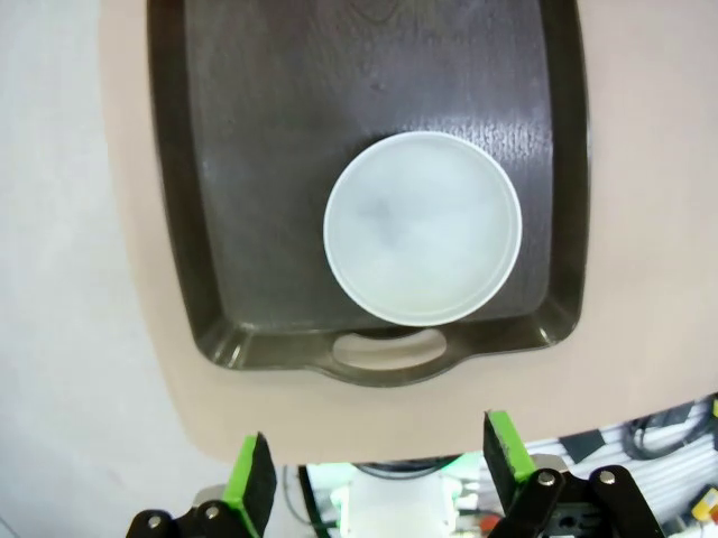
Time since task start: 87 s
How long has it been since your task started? It has been 87 seconds since my task started.
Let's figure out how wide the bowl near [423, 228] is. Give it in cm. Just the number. 13.7
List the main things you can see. White bowl, dark tray, beige surface, gripper fingers, cables
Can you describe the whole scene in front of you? A round white bowl sits on a dark brown tray with a cut-out handle, and the tray rests on a beige surface. My two black gripper fingers with bright green pads reach in from the bottom edge. Beyond the beige surface there are some cables and a brightly lit patch.
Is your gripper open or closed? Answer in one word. Open
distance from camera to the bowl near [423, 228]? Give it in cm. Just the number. 27.3
